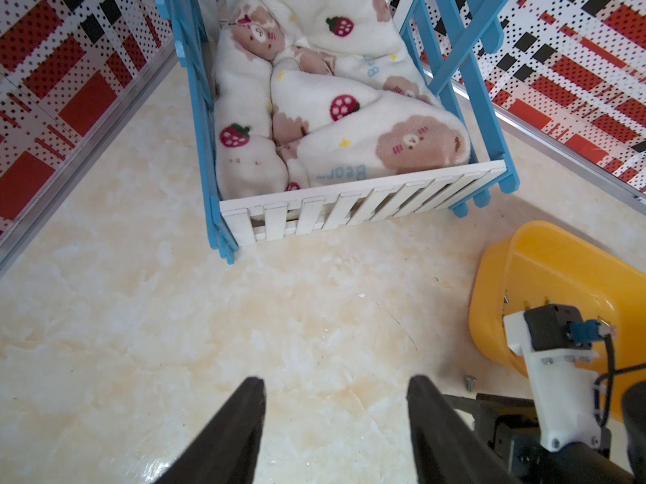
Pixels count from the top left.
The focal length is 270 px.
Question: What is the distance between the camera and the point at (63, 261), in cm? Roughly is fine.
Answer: 28 cm

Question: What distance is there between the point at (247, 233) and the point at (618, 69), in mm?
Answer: 517 mm

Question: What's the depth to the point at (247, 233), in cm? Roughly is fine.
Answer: 27 cm

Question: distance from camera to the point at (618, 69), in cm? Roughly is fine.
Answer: 34 cm

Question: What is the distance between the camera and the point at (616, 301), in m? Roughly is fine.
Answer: 0.36 m

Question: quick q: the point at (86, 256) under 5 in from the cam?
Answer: no

